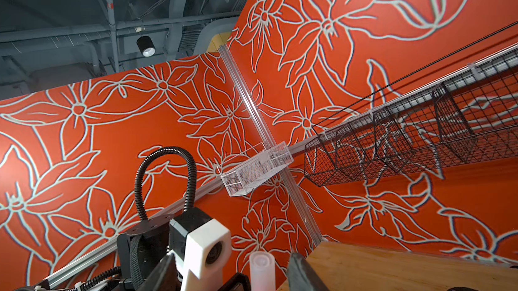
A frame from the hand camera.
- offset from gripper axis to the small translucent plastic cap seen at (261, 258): 19mm right and 30mm down
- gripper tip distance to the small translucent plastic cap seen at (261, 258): 43mm
